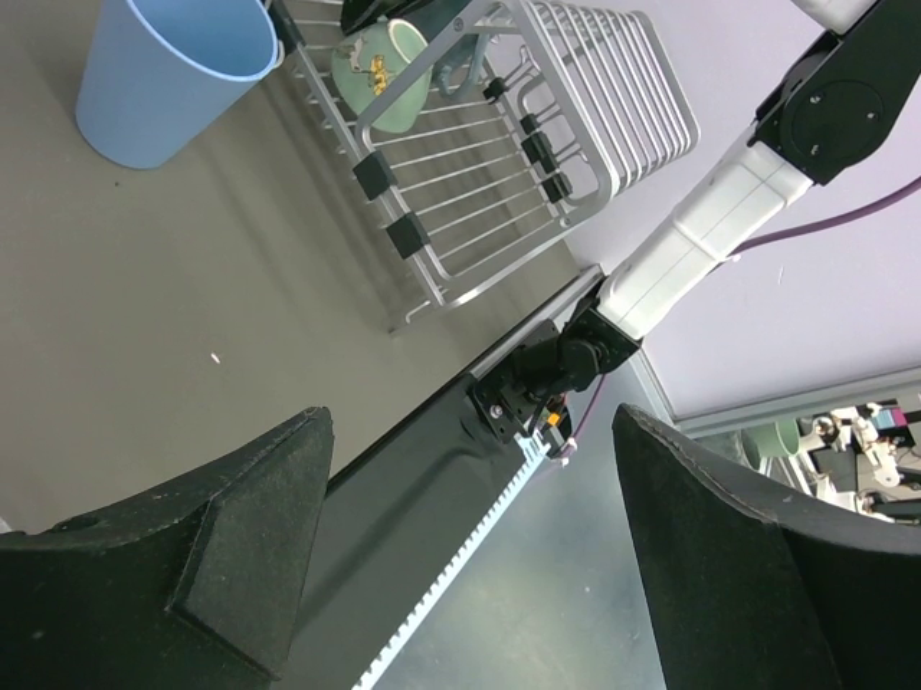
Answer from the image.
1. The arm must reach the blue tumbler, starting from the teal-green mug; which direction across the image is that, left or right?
left
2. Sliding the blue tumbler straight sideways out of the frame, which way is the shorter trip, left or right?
left
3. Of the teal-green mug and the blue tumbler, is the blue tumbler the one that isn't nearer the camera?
no
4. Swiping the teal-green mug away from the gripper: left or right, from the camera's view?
left
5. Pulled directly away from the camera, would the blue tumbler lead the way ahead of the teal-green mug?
no
